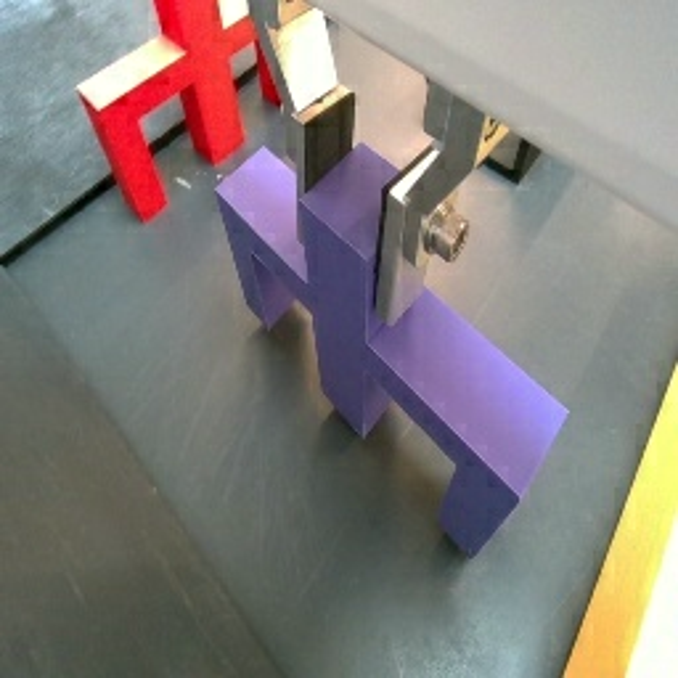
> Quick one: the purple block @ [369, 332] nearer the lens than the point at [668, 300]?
yes
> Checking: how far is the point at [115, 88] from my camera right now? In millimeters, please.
251
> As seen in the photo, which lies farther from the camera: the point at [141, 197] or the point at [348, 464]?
point at [141, 197]
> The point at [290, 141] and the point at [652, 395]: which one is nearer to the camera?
point at [290, 141]
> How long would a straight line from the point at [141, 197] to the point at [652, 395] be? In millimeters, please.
326
